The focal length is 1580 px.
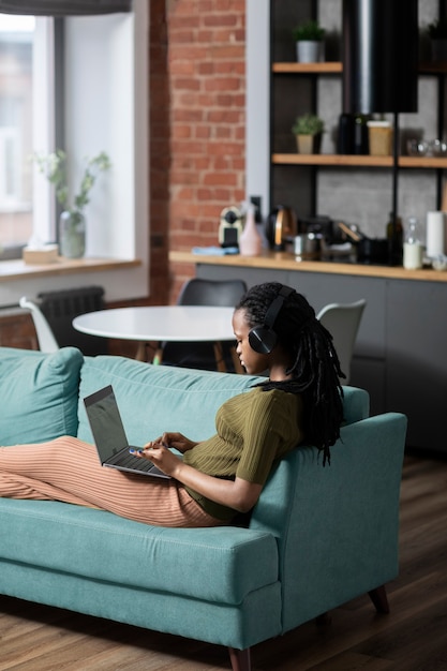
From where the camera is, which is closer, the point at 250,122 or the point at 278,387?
the point at 278,387

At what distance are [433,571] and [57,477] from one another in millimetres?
1443

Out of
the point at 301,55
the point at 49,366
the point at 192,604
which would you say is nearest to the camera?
the point at 192,604

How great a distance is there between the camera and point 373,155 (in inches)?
323

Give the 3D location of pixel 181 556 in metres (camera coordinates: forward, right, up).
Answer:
(4.19, -0.11, -0.59)

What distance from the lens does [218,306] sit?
7.82m

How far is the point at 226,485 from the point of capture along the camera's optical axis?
4184 millimetres

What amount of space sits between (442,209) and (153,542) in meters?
4.27

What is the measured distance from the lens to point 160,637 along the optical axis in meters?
4.65

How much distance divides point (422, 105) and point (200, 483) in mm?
4601

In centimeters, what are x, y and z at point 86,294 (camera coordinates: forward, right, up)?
(883, -77, 23)

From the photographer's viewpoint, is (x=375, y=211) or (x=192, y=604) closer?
(x=192, y=604)

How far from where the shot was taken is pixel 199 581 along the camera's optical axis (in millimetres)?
4143

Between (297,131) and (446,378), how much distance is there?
1.92 metres

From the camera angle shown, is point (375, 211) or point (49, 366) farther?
point (375, 211)

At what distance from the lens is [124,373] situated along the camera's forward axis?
515cm

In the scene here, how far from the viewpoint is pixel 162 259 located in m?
9.58

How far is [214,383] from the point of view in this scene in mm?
4884

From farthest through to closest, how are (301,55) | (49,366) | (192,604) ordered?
(301,55) > (49,366) > (192,604)

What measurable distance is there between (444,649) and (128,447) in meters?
1.08

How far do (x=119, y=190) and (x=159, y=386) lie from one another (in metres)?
4.31

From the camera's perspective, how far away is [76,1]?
28.5 feet

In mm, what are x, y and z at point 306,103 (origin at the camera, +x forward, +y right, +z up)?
(8867, 464, 1304)
